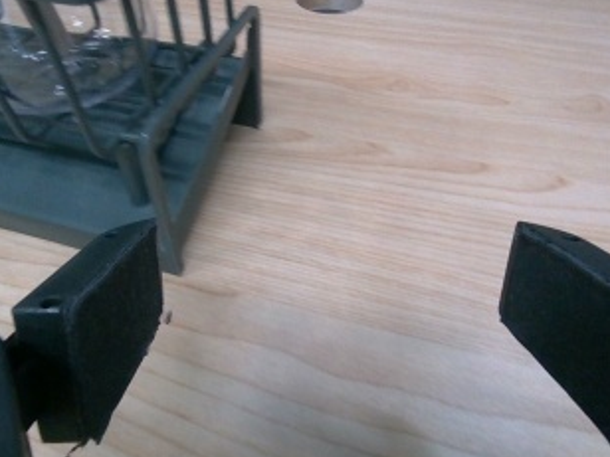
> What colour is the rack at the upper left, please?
Dark grey-green
> Say the depth of the point at (603, 84). [centimetres] Tell me briefly.
Somewhere near 24.9 cm.
> Which sits in front relative to the camera, the point at (347, 392) or the basket @ (56, 155)? Tell me briefly.
Should be the point at (347, 392).
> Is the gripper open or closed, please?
Open
> The point at (367, 115) or the point at (226, 48): which one is farther away from the camera? Tell me briefly.
The point at (367, 115) is deeper.
> What is the range offset of the point at (373, 202) behind the point at (486, 386) in centimetres? Tell me briefly.
I'd say 4.9 cm.
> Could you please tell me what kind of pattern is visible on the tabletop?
Wood grain
